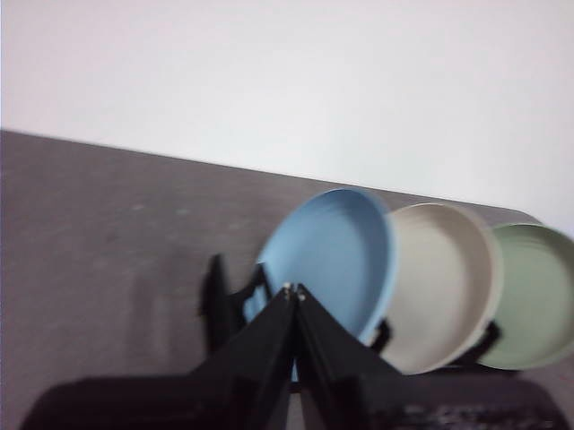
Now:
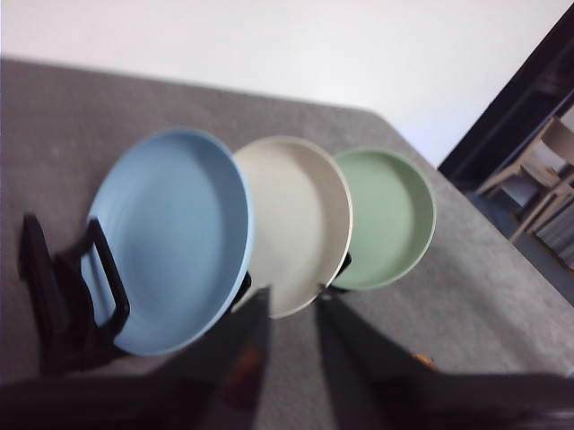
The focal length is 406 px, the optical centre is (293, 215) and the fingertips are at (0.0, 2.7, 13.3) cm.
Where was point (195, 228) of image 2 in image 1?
[343, 273]
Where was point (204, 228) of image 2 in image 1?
[350, 273]
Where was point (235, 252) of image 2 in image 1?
[373, 295]
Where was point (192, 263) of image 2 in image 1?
[336, 304]
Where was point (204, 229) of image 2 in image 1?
[350, 274]
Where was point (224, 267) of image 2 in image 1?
[363, 310]
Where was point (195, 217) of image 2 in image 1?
[343, 263]
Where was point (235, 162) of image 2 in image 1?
[385, 217]
